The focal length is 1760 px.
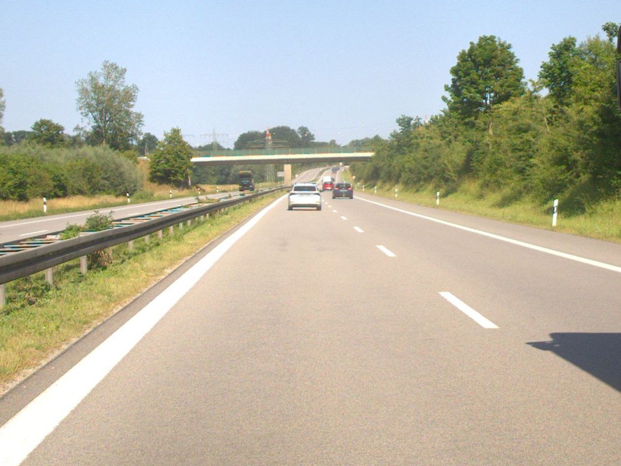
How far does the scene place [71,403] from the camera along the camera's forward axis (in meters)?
11.9

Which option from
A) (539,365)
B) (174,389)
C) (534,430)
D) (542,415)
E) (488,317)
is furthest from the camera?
(488,317)

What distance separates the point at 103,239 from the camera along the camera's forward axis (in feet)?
85.7

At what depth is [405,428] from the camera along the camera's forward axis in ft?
35.5

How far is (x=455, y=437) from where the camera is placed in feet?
34.1

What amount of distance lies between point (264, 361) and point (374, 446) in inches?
192

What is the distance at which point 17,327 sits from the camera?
17155 mm

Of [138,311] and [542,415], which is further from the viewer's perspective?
[138,311]

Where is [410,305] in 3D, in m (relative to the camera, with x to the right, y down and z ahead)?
(1.21, 0.86, 21.15)

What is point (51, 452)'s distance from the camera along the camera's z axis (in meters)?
9.82

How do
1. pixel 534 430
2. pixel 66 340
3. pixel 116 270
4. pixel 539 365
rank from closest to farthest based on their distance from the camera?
pixel 534 430
pixel 539 365
pixel 66 340
pixel 116 270

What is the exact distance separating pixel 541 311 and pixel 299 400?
8782mm

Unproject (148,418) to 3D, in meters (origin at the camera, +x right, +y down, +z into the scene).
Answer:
(-1.03, 1.17, 11.20)

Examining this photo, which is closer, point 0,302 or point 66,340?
point 66,340

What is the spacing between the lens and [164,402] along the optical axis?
12.0 metres

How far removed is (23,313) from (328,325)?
3.16 meters

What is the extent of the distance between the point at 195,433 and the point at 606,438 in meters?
2.44

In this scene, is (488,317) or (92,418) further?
(488,317)

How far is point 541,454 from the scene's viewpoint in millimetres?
9836

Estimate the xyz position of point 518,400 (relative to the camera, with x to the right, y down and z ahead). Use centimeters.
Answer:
(145, 116, 1232)

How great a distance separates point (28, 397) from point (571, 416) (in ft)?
12.2

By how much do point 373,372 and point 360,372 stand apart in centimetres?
11

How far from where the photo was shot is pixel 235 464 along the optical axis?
944 centimetres
